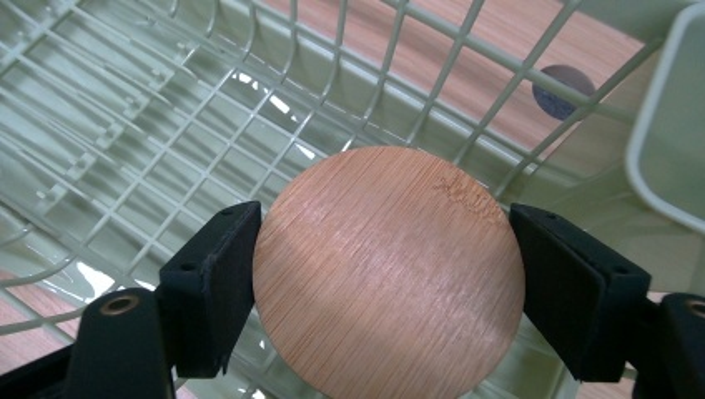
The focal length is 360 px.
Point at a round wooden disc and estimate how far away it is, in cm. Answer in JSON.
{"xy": [389, 270], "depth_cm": 7.9}
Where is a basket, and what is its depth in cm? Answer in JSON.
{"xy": [177, 102], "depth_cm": 22.9}
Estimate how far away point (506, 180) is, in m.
0.206
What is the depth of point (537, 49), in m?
0.142
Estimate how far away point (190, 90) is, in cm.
23.1
